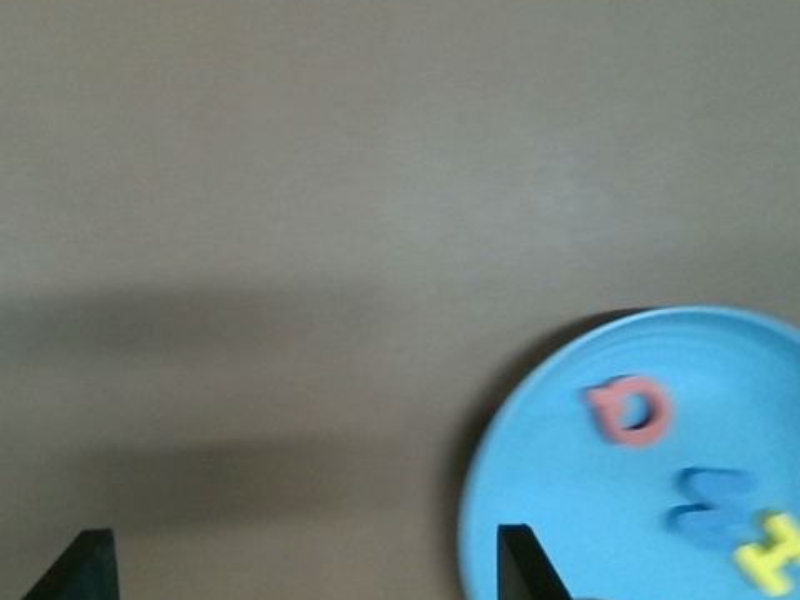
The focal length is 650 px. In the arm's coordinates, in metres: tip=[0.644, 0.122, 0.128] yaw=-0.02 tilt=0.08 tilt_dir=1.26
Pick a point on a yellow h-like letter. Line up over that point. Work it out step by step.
Yellow h-like letter: pixel (764, 559)
Going straight down, the gripper lands at: (317, 417)
Gap right in the picture: about 0.207 m
Gap up in the picture: about -0.070 m
Picture right, in the arm's axes = (cos(yaw), sin(yaw)) = (cos(-0.02), sin(-0.02)) = (1.000, -0.020)
Picture up, in the arm's axes = (-sin(yaw), cos(yaw)) = (0.020, 1.000)
Move = gap right * picture right + gap up * picture up = 0.207 * (1.000, -0.020) + (-0.070) * (0.020, 1.000) = (0.206, -0.074) m
Target = tip + move = (0.644, 0.122) + (0.206, -0.074) = (0.850, 0.048) m
Distance to move = sqrt(0.206^2 + (-0.074)^2) = 0.219 m
Lined up before moving (within 0.02 m)? 0.219 >= 0.02, so no
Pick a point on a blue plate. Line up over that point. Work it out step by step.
Blue plate: pixel (770, 405)
Going straight down, the gripper lands at: (317, 417)
Gap right in the picture: about 0.210 m
Gap up in the picture: about 0.002 m
Picture right, in the arm's axes = (cos(yaw), sin(yaw)) = (cos(-0.02), sin(-0.02)) = (1.000, -0.020)
Picture up, in the arm's axes = (-sin(yaw), cos(yaw)) = (0.020, 1.000)
Move = gap right * picture right + gap up * picture up = 0.210 * (1.000, -0.020) + 0.002 * (0.020, 1.000) = (0.210, -0.002) m
Target = tip + move = (0.644, 0.122) + (0.210, -0.002) = (0.854, 0.120) m
Distance to move = sqrt(0.210^2 + (-0.002)^2) = 0.210 m
Lined up before moving (within 0.02 m)? 0.210 >= 0.02, so no
